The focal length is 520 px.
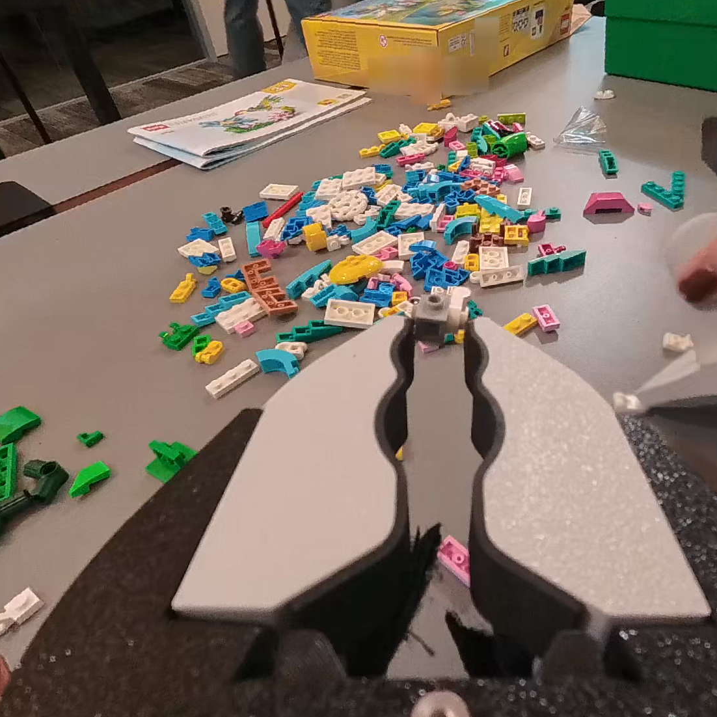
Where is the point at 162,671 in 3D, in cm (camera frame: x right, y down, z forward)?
(-2.0, 3.4, 6.1)

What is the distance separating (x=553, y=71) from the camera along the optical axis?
0.534m

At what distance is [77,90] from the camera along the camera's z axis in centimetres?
361.1

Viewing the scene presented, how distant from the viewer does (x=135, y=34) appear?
3707 millimetres

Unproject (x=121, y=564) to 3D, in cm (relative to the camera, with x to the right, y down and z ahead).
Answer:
(-2.9, 2.7, 7.4)

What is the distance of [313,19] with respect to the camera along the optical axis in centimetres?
57.6

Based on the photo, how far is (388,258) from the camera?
31.1 cm

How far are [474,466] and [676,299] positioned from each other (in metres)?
0.142

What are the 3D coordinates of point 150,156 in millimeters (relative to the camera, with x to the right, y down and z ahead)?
(-179, -183, 511)

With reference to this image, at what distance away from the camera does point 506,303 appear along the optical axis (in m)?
0.265

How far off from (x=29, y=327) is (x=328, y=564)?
314 mm

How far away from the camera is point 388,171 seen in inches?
15.56

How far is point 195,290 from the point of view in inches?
12.84

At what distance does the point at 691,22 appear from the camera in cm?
40.9
